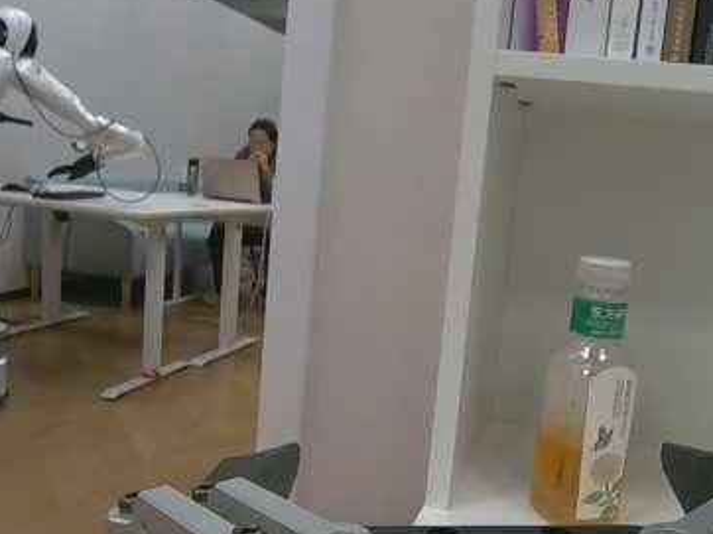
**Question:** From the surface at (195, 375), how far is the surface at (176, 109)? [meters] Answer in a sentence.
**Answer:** As the crow flies, the surface at (195, 375) to the surface at (176, 109) is 2.970m.

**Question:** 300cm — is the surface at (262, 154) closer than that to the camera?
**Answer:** No.

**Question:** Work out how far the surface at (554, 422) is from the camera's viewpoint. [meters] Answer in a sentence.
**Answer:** Seen from the camera, the surface at (554, 422) lies at a depth of 0.572m.

